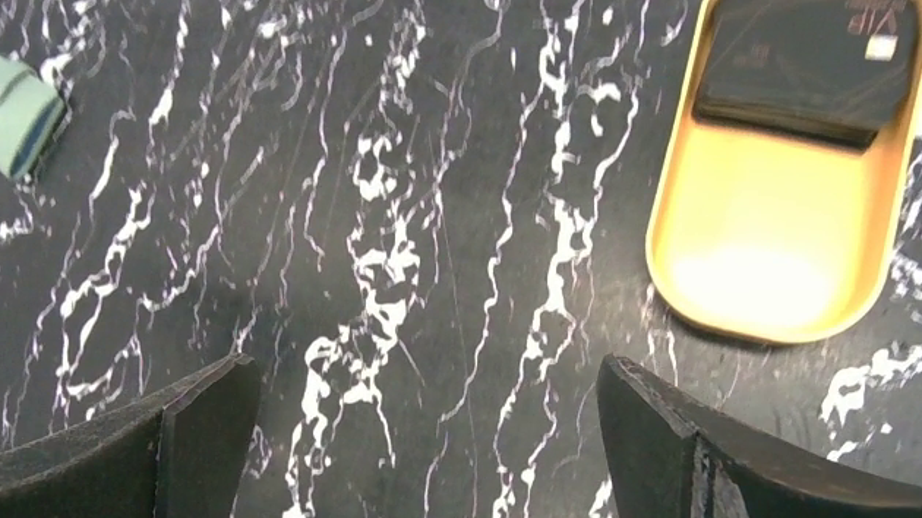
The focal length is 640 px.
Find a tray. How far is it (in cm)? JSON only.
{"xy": [777, 205], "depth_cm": 32.2}
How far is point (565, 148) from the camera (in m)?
0.37
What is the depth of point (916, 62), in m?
0.29
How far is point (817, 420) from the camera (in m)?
0.31
